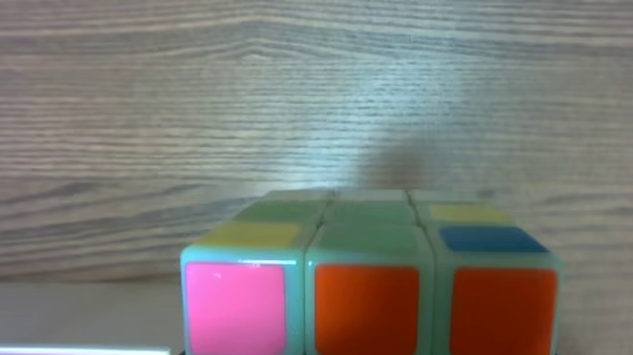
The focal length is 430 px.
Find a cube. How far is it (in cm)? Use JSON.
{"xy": [370, 260], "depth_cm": 6.0}
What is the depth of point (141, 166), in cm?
27.5
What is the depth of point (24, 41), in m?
0.27
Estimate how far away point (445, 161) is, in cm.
26.4
